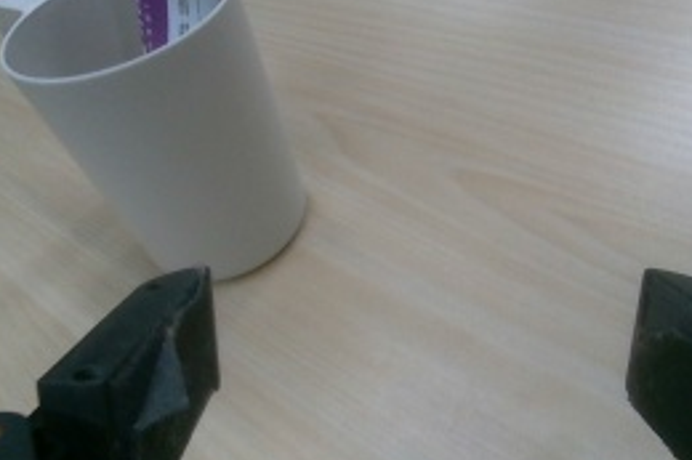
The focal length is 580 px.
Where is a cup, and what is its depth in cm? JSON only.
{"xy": [161, 118], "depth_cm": 17.0}
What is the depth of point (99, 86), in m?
0.157
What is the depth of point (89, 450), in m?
0.065
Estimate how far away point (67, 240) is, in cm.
26.5
